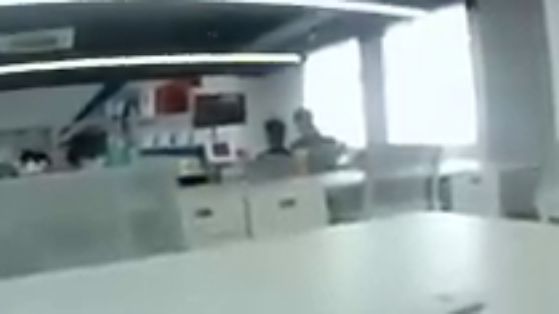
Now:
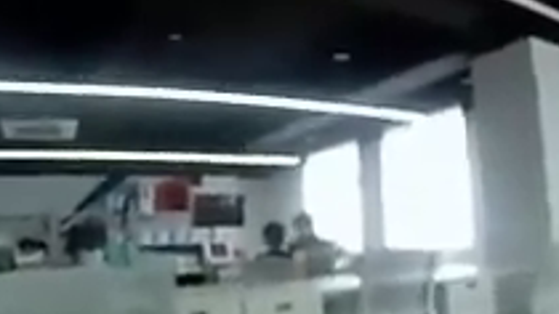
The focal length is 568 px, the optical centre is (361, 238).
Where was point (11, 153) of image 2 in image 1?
[8, 67]
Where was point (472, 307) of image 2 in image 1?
[476, 201]
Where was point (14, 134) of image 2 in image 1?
[10, 48]
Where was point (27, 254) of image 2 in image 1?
[29, 166]
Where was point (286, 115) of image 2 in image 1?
[285, 13]
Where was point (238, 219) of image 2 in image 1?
[239, 117]
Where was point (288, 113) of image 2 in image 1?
[288, 10]
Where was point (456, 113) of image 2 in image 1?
[459, 9]
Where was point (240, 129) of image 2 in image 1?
[239, 28]
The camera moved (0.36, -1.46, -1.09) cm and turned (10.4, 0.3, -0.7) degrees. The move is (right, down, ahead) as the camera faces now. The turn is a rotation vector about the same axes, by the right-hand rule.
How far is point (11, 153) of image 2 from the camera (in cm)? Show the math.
Match in image 1: (8, 67)
Lens distortion: too large to triangulate
Estimated depth ≈ 460.4 cm
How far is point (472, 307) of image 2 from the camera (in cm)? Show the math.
Match in image 1: (476, 201)
Lens distortion: small
Corrected for the turn = (476, 201) rotated by (-10.4, -0.3, 0.7) degrees = (473, 306)
Disparity in x = 473 - 472 = 1 px, too small to triangulate
Estimated depth ≈ 315.1 cm
